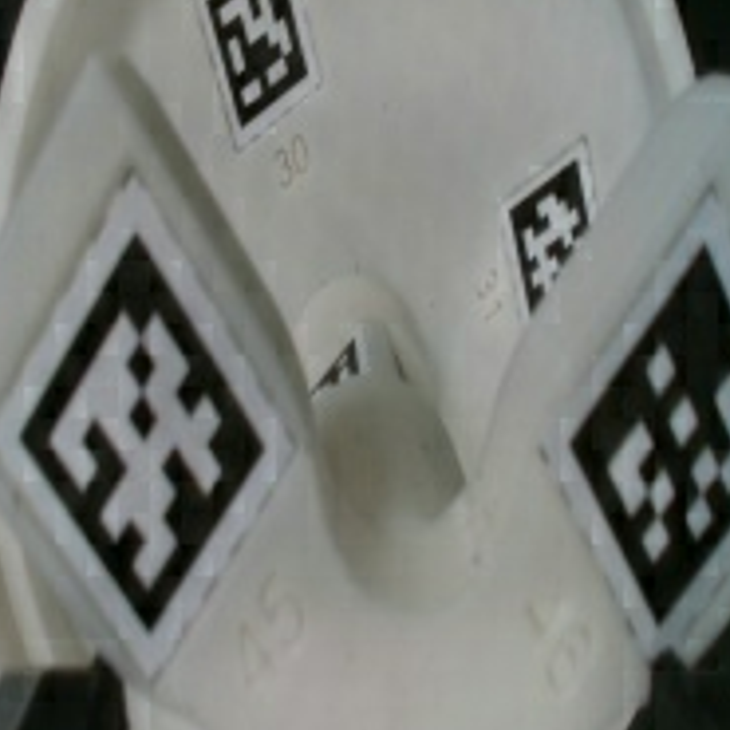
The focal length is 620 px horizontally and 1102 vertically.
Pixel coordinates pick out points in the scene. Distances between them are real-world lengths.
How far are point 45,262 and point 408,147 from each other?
0.120 metres

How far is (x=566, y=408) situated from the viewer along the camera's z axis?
0.063 m

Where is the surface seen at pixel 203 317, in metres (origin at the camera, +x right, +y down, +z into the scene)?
(-0.018, -0.003, 0.067)

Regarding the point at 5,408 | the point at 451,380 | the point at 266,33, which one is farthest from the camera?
the point at 451,380

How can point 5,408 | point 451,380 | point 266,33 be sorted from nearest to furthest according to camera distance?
point 5,408 < point 266,33 < point 451,380

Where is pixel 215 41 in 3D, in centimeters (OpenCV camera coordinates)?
(-3.9, -4.8, 16.3)

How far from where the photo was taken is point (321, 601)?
0.245 feet

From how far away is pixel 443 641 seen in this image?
0.236ft

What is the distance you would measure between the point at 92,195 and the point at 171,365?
13mm

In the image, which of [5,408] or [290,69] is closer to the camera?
[5,408]

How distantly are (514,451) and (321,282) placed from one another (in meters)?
0.117

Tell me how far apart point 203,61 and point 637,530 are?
131 millimetres

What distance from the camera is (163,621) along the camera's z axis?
2.79 inches

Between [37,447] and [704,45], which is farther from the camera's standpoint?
[704,45]

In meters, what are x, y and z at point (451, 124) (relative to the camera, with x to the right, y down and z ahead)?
(0.024, -0.037, 0.172)

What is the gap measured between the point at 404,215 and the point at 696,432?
0.359 feet

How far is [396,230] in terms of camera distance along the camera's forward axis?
0.175 meters

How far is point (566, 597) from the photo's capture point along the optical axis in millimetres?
71

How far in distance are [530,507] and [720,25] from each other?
0.502ft

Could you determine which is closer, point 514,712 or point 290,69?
point 514,712

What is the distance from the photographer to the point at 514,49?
169 mm

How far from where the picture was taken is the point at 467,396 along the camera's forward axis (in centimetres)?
18.5

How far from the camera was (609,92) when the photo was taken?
0.173m
